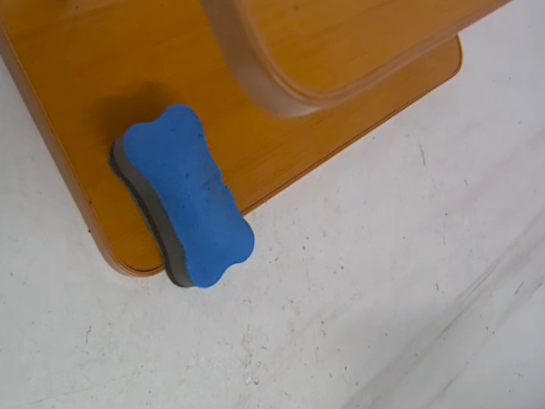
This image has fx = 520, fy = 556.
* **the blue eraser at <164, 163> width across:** 0.036 m
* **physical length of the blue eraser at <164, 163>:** 0.068 m
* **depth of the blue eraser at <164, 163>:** 0.214 m
